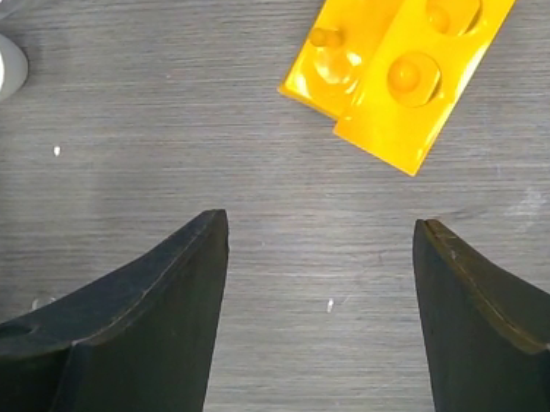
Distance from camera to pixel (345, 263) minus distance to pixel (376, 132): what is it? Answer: The gap is 10.9 centimetres.
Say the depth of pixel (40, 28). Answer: Roughly 33.2 centimetres.
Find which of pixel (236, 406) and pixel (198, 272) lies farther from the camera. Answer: It would be pixel (236, 406).
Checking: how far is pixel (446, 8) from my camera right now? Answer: It's roughly 21.3 centimetres from the lens.
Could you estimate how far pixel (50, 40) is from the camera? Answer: That's 33.3 centimetres.
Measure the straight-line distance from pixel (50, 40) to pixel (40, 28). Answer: That's roughly 0.9 centimetres.
